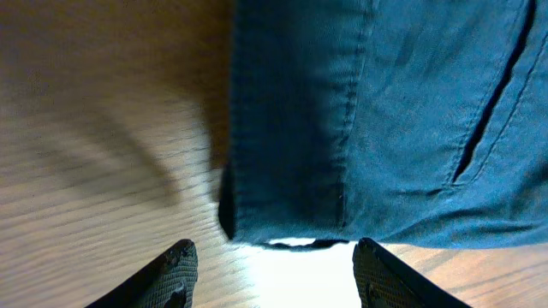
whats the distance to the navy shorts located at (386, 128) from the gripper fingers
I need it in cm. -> 5.8 cm.
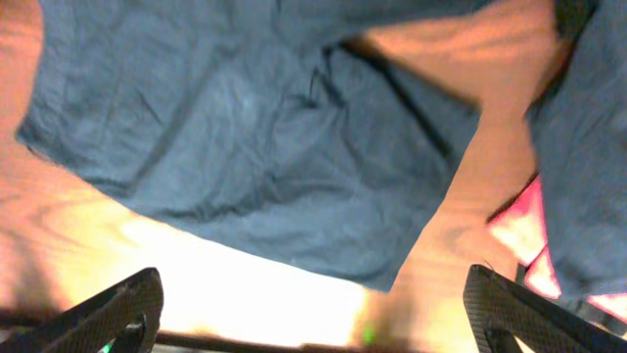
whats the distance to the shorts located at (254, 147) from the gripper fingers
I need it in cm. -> 28.7 cm.
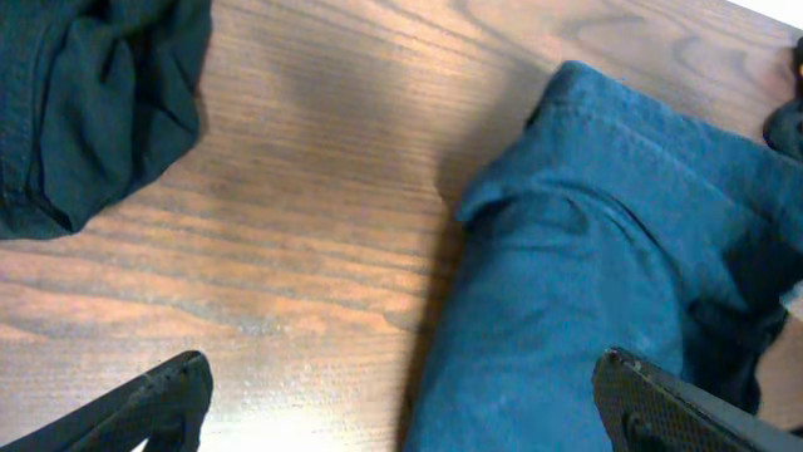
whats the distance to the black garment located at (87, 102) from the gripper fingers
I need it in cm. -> 18.1 cm.
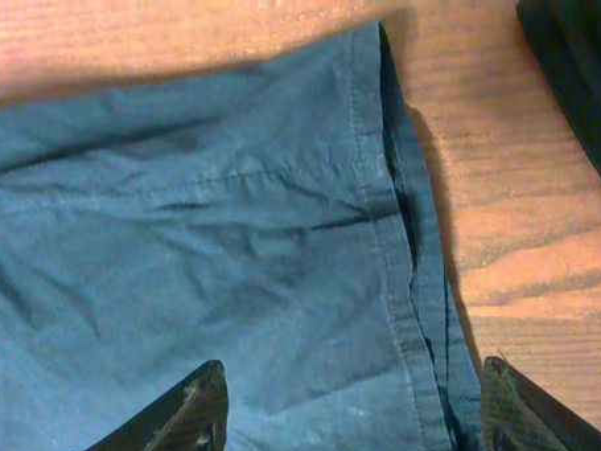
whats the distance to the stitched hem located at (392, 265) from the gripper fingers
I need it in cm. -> 13.2 cm.
